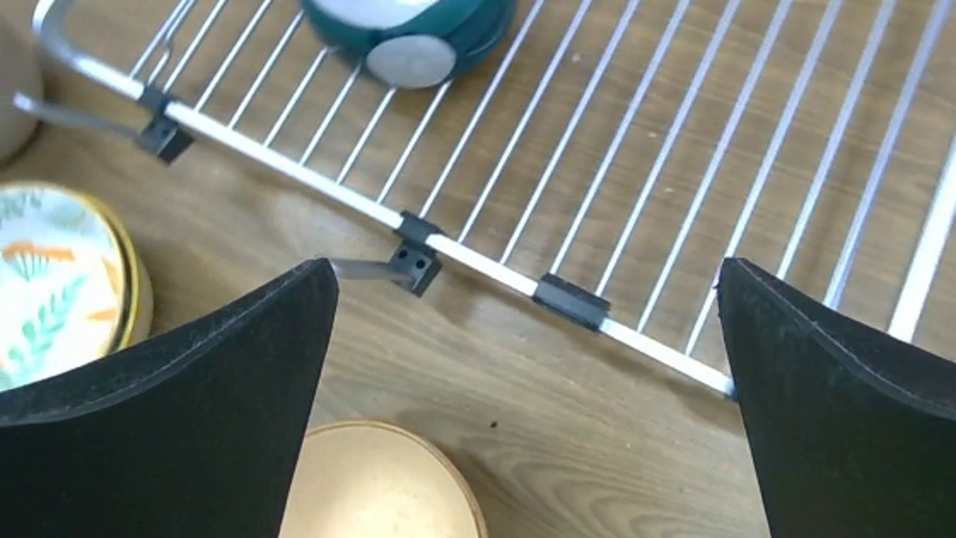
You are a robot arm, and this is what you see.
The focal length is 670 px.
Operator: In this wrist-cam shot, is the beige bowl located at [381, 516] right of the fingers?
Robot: Nope.
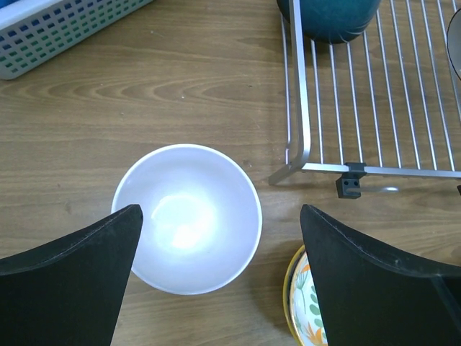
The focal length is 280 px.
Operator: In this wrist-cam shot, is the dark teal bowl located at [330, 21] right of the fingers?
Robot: Yep.
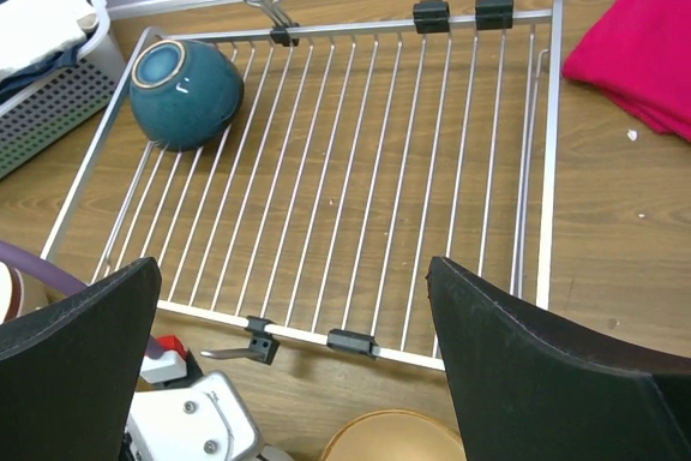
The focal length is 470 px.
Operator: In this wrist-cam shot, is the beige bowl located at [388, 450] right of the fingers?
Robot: Yep.
